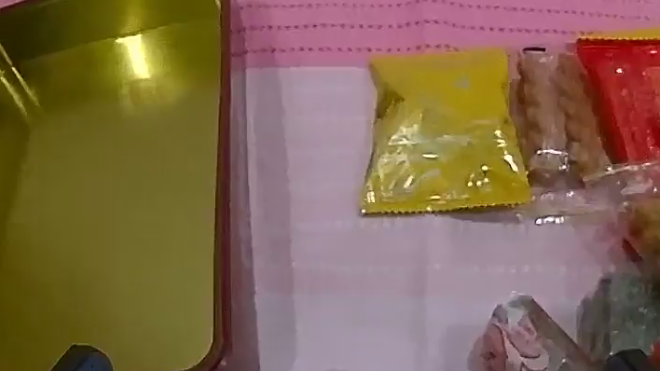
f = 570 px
Prompt: Grasp planning: width of the yellow pouch at (x=446, y=151)? Give it in inches. Reply in plain English.
Response: The true width of the yellow pouch at (x=446, y=151) is 2.5 inches.

Prompt: How much is the distance from the yellow pouch at (x=446, y=151) to the red packet at (x=639, y=79)? Give it in inches. Reply in plain English.
Response: The real-world distance between the yellow pouch at (x=446, y=151) and the red packet at (x=639, y=79) is approximately 4.1 inches.

